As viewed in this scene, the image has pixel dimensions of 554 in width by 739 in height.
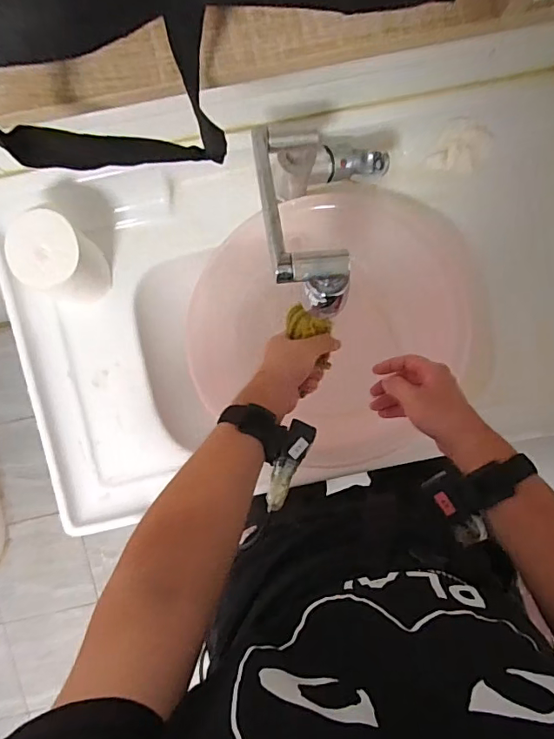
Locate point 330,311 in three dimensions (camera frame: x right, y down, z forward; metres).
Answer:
(0.055, -0.059, 0.527)

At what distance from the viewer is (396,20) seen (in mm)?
340

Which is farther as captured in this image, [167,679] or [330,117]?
[330,117]

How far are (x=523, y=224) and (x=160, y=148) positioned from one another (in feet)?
1.871

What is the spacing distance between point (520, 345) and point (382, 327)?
0.216 metres

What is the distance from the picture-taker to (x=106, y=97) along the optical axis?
34.0cm

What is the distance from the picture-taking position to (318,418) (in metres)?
0.776

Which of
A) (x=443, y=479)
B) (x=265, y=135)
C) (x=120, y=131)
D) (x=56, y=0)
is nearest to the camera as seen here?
(x=56, y=0)

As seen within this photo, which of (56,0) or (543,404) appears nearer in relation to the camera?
(56,0)

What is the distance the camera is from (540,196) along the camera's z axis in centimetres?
71.6

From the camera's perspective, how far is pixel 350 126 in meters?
0.673

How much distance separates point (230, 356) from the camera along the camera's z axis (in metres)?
0.740

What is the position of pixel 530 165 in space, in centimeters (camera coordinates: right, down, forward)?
(34.8, -27.6, 71.0)

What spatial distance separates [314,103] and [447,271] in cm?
26.3

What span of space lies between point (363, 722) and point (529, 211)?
69.1 centimetres

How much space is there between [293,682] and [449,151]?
26.59 inches

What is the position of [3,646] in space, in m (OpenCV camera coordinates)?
(-0.835, 0.846, 1.455)

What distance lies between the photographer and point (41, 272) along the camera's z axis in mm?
580

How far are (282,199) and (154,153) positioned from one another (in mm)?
368

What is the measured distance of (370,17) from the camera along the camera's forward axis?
338 mm

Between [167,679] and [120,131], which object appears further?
[120,131]

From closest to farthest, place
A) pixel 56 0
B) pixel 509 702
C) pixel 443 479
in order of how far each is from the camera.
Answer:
pixel 56 0 → pixel 509 702 → pixel 443 479

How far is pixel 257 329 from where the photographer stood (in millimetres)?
769
